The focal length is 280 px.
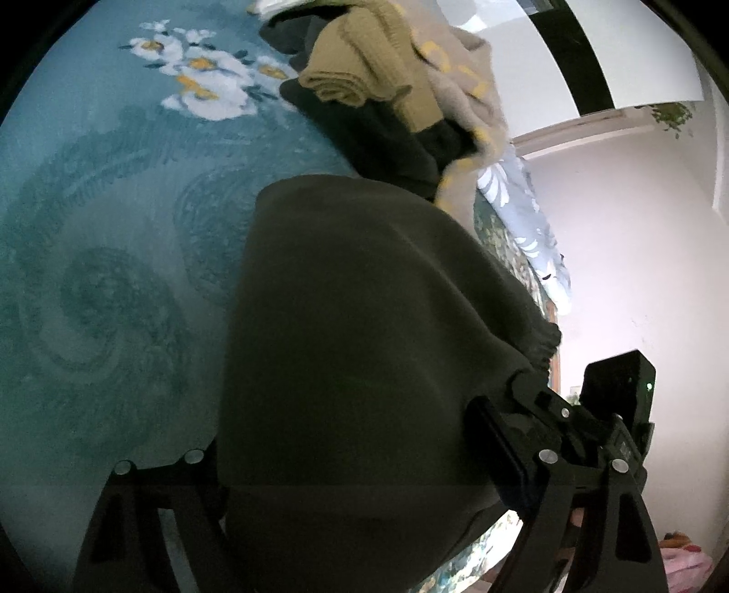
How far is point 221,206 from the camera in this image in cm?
16.2

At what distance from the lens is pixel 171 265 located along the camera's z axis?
13.5cm

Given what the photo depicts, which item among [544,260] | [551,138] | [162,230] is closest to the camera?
[162,230]

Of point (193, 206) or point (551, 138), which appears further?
point (551, 138)

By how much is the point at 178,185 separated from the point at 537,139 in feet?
8.121

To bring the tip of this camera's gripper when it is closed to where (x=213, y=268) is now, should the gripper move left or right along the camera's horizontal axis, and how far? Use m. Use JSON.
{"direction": "left", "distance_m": 0.097}

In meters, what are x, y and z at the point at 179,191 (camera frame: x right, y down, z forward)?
(-0.125, -0.081, 0.140)

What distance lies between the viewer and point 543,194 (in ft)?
5.168

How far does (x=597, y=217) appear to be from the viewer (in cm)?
124.2

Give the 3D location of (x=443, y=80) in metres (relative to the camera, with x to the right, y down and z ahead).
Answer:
(0.091, -0.286, 0.244)

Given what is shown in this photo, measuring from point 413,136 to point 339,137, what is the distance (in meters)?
0.074

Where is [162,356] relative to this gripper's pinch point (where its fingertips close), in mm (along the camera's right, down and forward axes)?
(-116, -10, -6)

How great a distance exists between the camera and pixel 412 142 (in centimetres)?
23.5

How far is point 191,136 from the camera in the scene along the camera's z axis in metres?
0.145

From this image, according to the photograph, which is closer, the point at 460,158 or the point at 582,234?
the point at 460,158

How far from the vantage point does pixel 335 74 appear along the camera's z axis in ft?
0.620

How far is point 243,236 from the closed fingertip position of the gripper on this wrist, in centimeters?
12.8

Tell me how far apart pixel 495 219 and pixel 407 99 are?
1.405 ft

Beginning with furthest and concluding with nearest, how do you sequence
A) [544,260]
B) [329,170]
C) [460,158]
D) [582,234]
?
[582,234] > [544,260] > [460,158] > [329,170]

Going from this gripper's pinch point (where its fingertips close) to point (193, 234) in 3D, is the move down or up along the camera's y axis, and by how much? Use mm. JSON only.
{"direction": "up", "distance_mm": 85}

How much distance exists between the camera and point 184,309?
138 millimetres

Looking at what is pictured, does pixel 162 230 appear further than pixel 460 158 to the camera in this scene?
No

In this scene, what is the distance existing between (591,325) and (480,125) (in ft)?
4.170

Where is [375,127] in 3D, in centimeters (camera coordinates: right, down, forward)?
(0.6, -17.2, 21.7)

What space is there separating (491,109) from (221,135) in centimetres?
35.9

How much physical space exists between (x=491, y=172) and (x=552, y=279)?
1.633ft

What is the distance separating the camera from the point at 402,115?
0.214 meters
